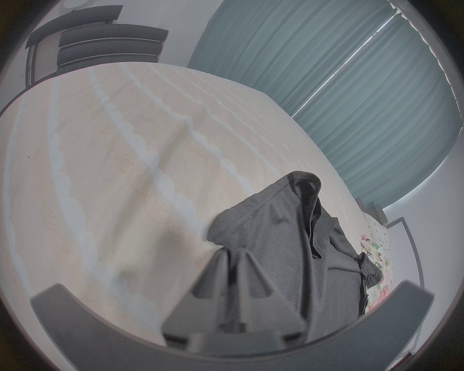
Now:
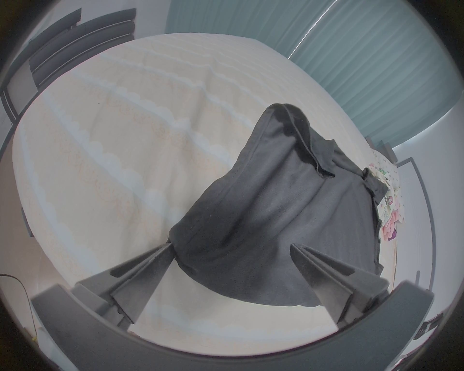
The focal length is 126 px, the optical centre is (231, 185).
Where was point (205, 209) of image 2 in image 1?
moved
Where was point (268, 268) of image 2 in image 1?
out of view
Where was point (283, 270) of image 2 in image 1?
out of view
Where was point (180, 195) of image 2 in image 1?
moved
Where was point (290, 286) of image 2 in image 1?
out of view
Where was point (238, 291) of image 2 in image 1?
out of view
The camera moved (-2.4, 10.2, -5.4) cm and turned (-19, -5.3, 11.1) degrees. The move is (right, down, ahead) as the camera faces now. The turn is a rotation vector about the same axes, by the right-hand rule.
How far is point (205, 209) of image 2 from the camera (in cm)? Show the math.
Same point in image 1: it moved, so can't triangulate
Depth ≈ 10.1 cm
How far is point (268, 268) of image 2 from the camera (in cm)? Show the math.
Same point in image 1: out of view, so can't triangulate
Depth ≈ 9.8 cm
